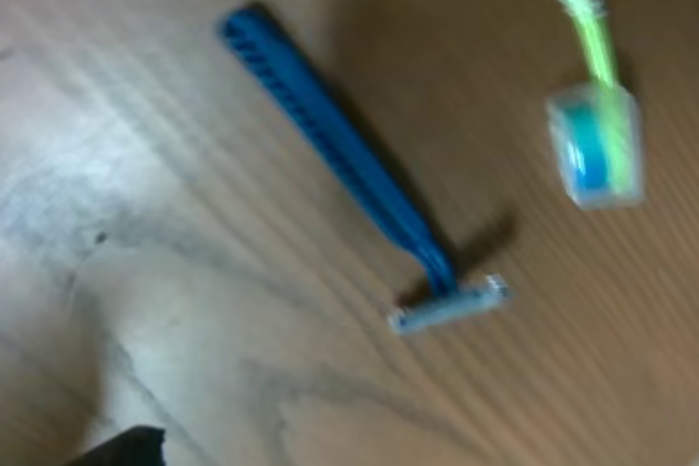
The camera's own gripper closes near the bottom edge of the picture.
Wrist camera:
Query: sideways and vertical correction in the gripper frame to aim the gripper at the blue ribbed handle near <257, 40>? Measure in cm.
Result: left 4.7 centimetres / up 5.3 centimetres
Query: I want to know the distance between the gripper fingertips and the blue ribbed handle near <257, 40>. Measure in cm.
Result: approximately 12.1 centimetres
